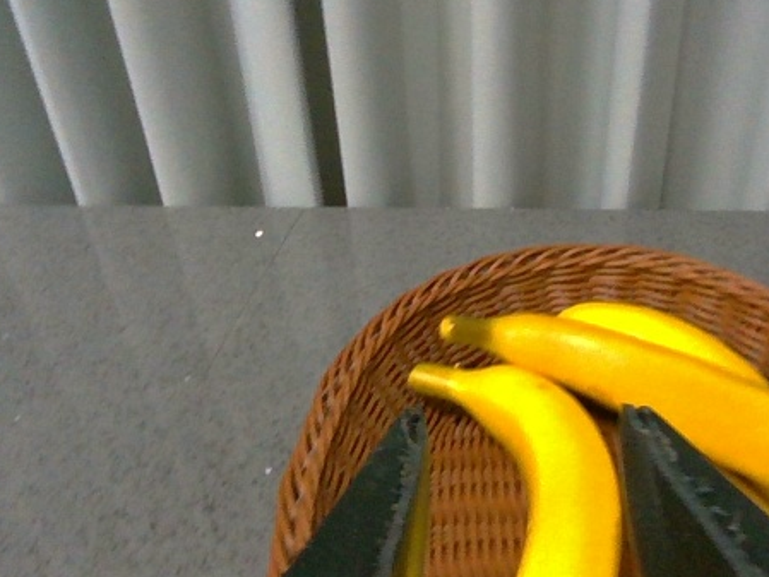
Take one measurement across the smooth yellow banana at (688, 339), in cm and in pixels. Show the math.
Real size ≈ 8.9 cm
Opposite edges: (580, 303), (747, 360)
Apparent size = sqrt((747 - 580)^2 + (360 - 303)^2) = 176 px
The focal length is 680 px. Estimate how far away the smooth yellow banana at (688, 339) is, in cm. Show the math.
Distance from the camera = focal length * real size / apparent size = 680 * 8.9 / 176 = 34.4 cm
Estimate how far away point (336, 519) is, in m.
0.07
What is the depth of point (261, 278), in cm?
50.4
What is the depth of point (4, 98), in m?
0.60
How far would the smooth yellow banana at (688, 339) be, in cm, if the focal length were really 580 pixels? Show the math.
Distance from the camera = focal length * real size / apparent size = 580 * 8.9 / 176 = 29.3 cm
